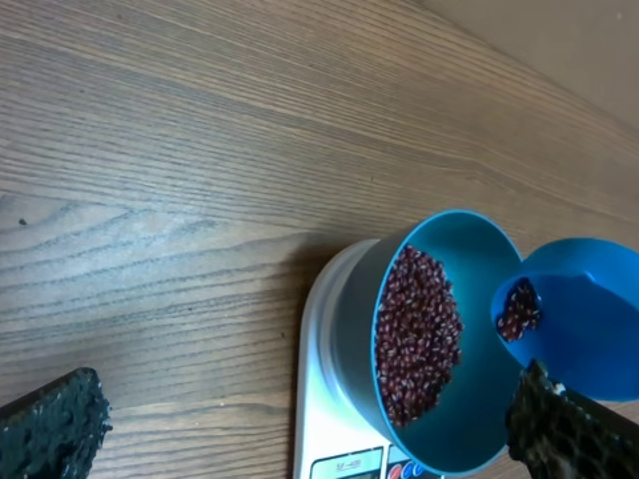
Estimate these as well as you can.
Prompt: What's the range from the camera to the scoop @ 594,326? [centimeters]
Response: 22.2

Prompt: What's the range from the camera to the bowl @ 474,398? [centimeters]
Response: 33.2

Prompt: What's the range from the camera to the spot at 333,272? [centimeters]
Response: 31.5

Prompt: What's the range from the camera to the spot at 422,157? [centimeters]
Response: 42.7

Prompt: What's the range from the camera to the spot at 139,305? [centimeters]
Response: 26.3

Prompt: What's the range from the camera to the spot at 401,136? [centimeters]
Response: 41.2

